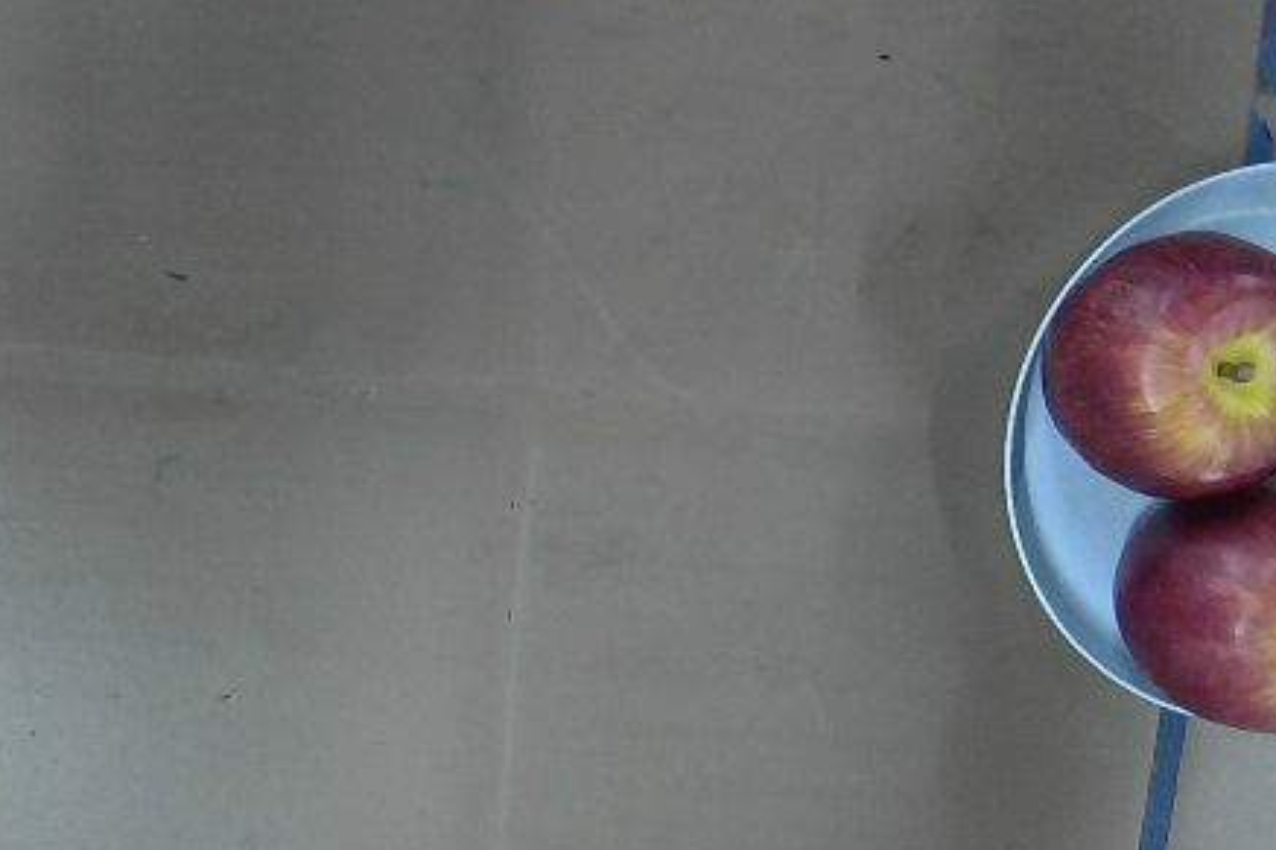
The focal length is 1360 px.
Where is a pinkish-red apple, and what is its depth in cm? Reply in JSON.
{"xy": [1259, 600], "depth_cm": 40.3}
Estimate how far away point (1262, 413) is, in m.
0.390
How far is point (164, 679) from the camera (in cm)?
46.2
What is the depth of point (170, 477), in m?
0.453
